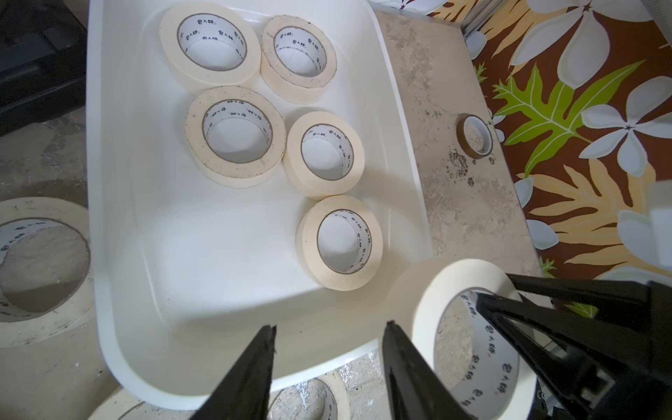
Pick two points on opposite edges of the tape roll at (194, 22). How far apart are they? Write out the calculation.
True size ≈ 11.5 cm
Edges: (164, 52), (257, 38)
Apparent size = √((257 − 164)² + (52 − 38)²) = 94 px
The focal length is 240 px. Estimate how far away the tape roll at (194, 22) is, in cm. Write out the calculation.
Distance = focal length × true size ÷ apparent size = 240 × 11.5 ÷ 94 = 29.4 cm
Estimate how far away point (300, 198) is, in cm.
33.7
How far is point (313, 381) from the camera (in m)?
0.296
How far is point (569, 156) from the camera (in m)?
0.507
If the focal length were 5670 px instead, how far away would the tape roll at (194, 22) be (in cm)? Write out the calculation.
Distance = focal length × true size ÷ apparent size = 5670 × 11.5 ÷ 94 = 693.7 cm
